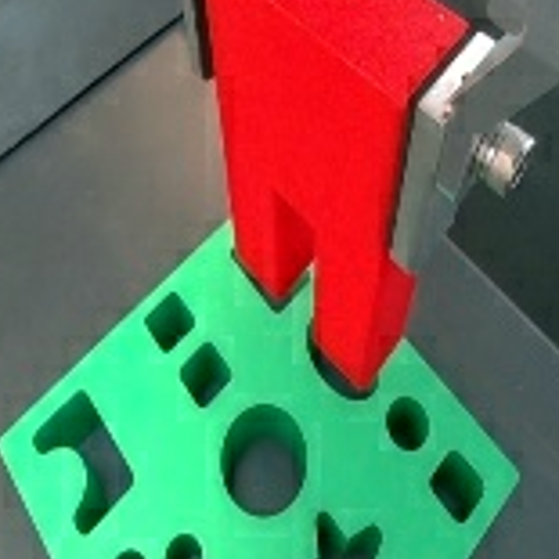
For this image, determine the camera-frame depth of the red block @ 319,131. 13.3 centimeters
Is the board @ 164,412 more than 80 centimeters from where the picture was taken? no
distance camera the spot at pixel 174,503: 33.7 centimeters
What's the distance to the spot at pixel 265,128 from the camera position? 15.0 centimeters
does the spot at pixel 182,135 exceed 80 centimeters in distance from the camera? no
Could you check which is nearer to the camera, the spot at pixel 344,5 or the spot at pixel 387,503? the spot at pixel 344,5
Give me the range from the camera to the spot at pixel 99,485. 36.9 centimeters
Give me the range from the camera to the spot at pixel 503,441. 40.3 centimeters
